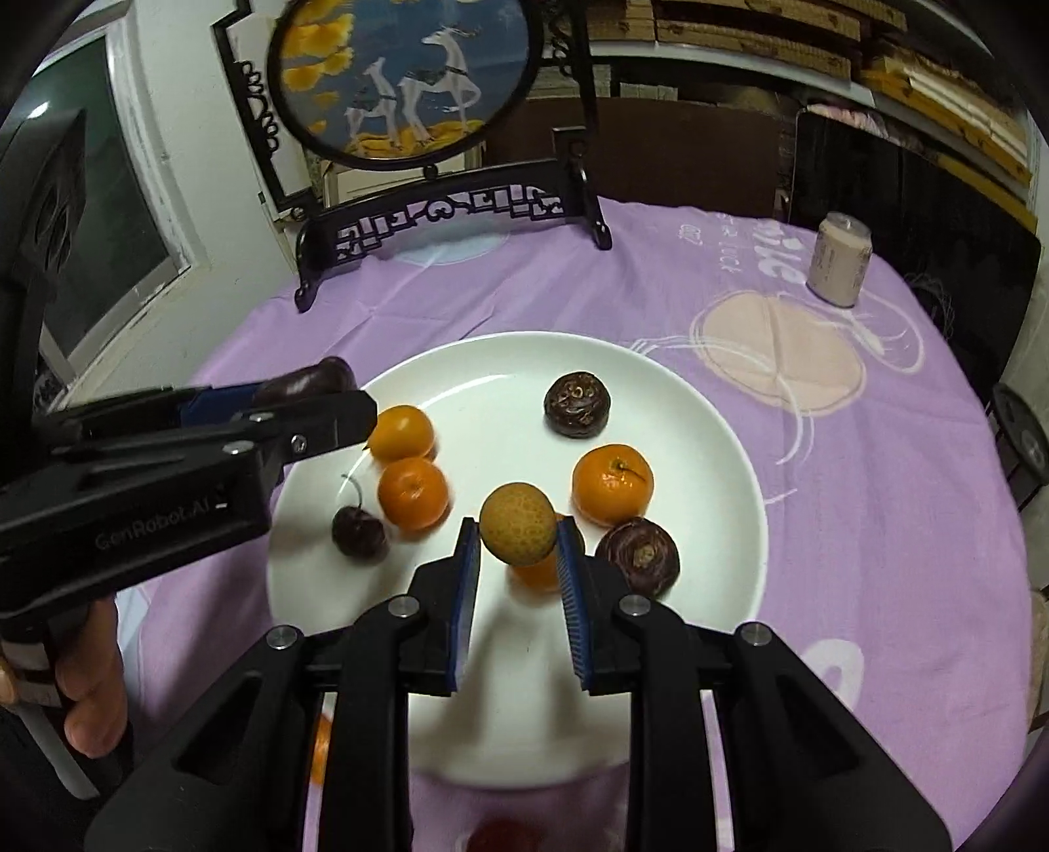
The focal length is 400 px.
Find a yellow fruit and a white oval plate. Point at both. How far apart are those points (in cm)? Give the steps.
Yellow fruit: pixel (518, 522), depth: about 11.2 cm
White oval plate: pixel (518, 723), depth: about 14.2 cm
Difference across the image: about 10.3 cm
Depth difference = 14.2 - 11.2 = 3.0 cm
Straight-line distance = sqrt(difference across the image^2 + depth difference^2) = sqrt(10.3^2 + 3.0^2) = 10.7 cm
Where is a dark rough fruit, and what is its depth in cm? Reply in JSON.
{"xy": [639, 545], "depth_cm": 17.1}
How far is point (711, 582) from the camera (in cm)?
16.4
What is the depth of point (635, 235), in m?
0.44
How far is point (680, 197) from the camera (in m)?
0.90
